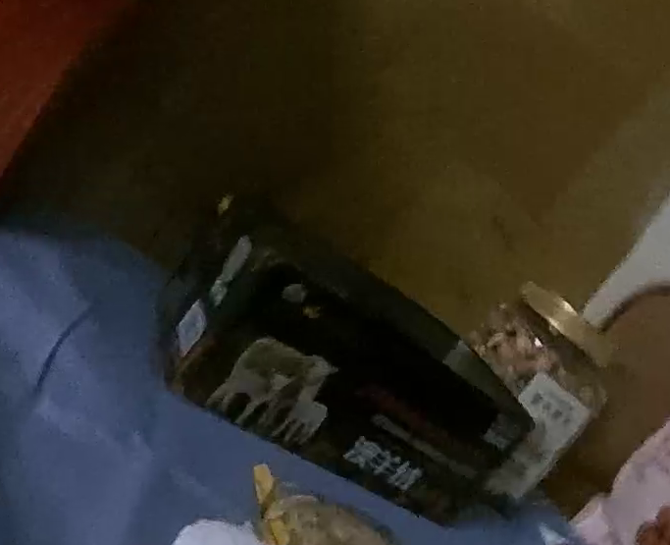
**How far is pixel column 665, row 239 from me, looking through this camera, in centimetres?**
~57.1 centimetres

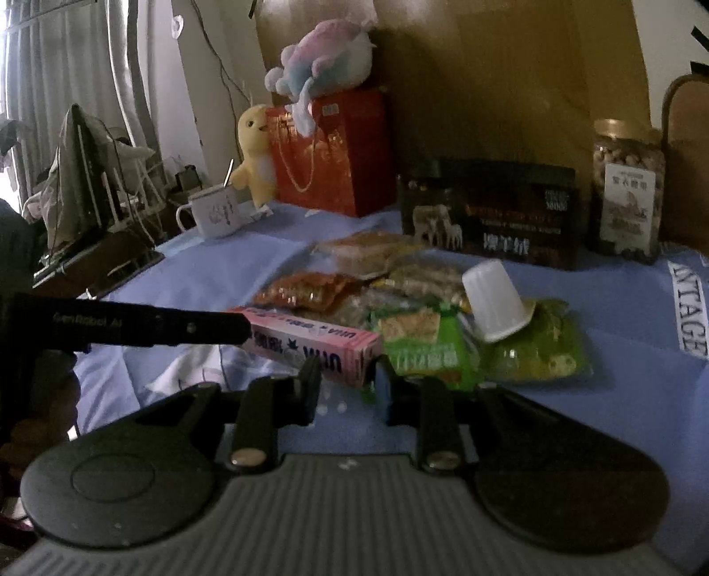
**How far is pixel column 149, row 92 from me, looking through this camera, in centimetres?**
~81.9 centimetres

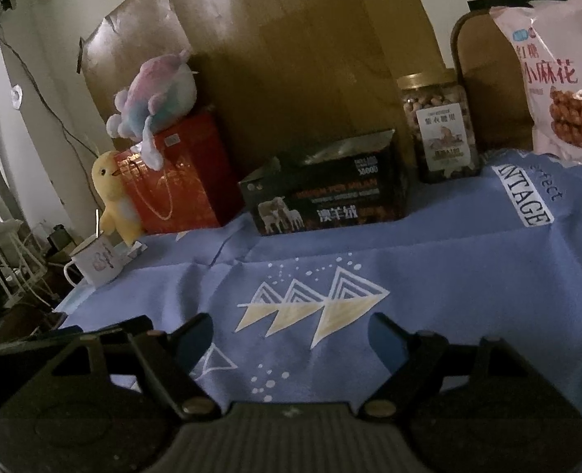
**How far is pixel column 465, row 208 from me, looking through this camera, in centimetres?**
~29.3 centimetres

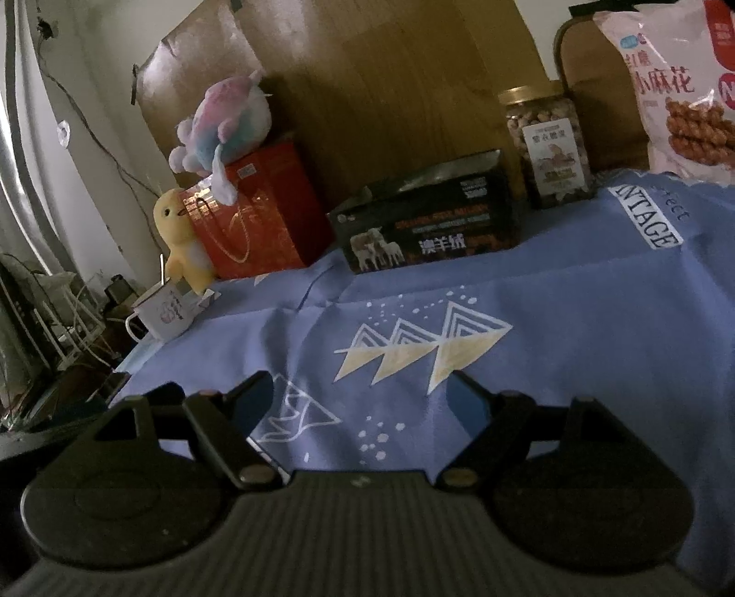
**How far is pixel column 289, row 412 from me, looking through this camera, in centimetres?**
~24.6 centimetres

